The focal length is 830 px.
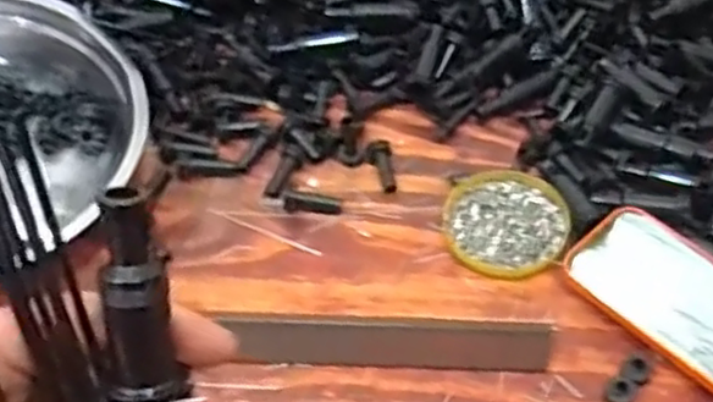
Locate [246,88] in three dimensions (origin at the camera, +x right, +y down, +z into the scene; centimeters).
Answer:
(-7.8, -8.2, 64.8)

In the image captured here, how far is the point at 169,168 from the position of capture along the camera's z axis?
0.607 m

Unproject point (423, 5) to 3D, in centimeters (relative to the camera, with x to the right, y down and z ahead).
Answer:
(5.6, -15.7, 68.8)

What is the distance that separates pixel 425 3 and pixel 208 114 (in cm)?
19.7

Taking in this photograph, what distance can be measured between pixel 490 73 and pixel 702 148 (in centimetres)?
17.8

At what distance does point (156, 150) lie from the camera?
612mm

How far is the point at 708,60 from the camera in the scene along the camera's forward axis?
62.9cm

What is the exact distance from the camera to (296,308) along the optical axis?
53.2 centimetres

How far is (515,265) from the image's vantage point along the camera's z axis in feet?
1.760

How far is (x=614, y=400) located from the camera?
46.7 centimetres

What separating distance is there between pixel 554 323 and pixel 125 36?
0.394 m

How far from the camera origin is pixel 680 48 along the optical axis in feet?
2.040

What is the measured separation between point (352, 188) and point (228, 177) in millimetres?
86

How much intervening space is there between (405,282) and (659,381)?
17.2 cm

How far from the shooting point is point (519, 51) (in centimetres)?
62.7

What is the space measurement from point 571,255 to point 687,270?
0.077 m

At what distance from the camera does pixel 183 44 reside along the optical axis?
2.231 ft

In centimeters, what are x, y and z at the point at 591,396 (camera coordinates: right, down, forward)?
(14.1, 11.7, 47.5)
